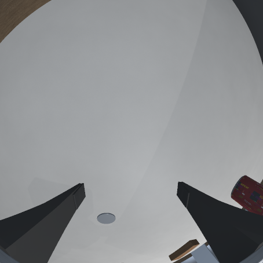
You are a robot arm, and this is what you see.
Aligning the fingers with the coin located at x=106, y=218, as seen in the wrist camera, takes a vertical move of 54 mm down.
The axial distance from the jaws to the can located at x=250, y=194 is 43 mm.
To center on the coin located at x=106, y=218, the arm must translate left.
Pointing the TCP at the can located at x=250, y=194 means moving it in the image down.
The estimated depth of the block located at x=184, y=250 from the camera is 205 mm.
The coin located at x=106, y=218 has a depth from the camera of 128 mm.
The planar move that aligns the end effector with the block located at x=184, y=250 is 145 mm to the right and 273 mm down.
The left-right offset of the can located at x=250, y=194 with respect to the end effector is 246 mm to the right.
